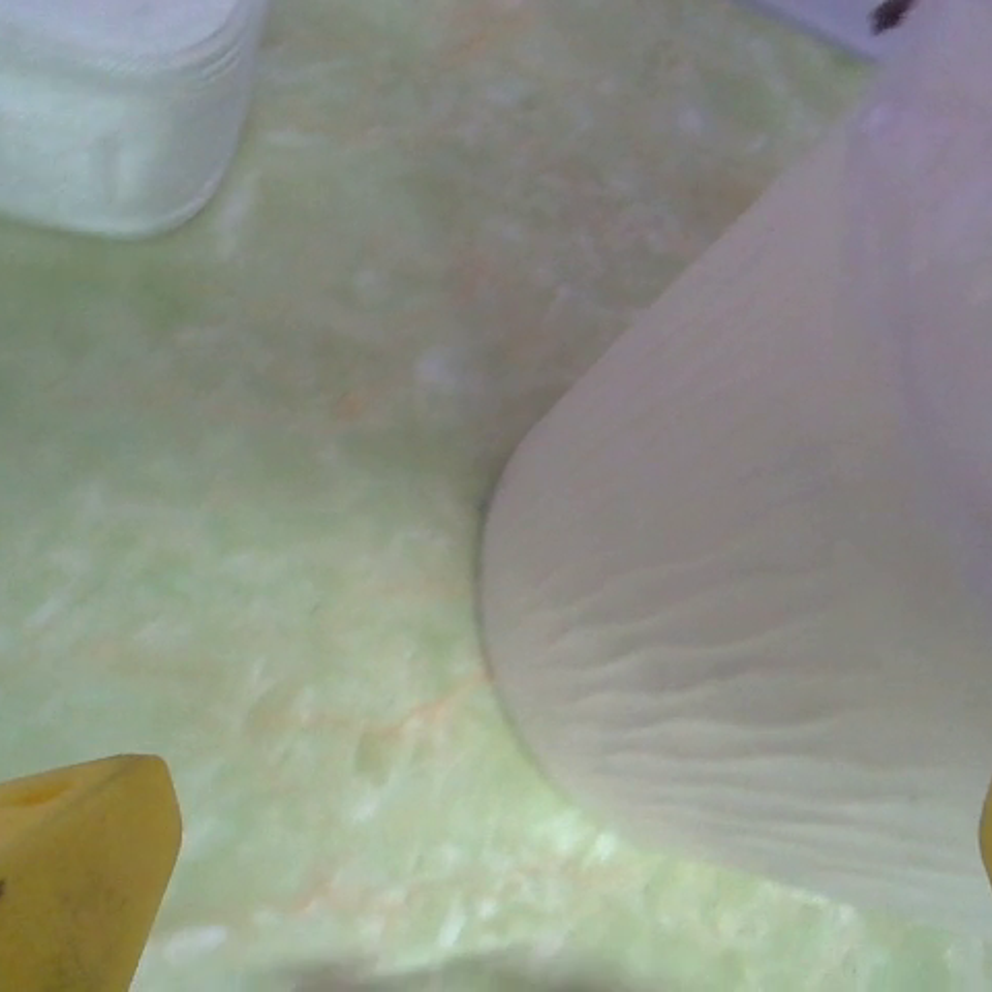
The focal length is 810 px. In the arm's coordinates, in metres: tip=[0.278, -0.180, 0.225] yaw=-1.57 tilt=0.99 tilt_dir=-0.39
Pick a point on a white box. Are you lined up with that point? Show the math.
White box: at (73, 104)
Where the gripper would land if it went straight down: (258, 781)
Offset right in the picture ≈ -0.091 m
Offset up in the picture ≈ 0.178 m
Picture right, in the arm's axes = (cos(yaw), sin(yaw)) = (cos(-1.57), sin(-1.57)) = (0.001, -1.000)
Picture up, in the arm's axes = (-sin(yaw), cos(yaw)) = (1.000, 0.001)
Move = offset right × picture right + offset up × picture up = -0.091 × (0.001, -1.000) + 0.178 × (1.000, 0.001) = (0.178, 0.091) m
Goal = tip + move = (0.278, -0.180) + (0.178, 0.091) = (0.456, -0.089) m
Distance to move = √(0.178² + 0.091²) = 0.200 m
Lined up (within 0.02 m)? 0.200 ≥ 0.02, so no
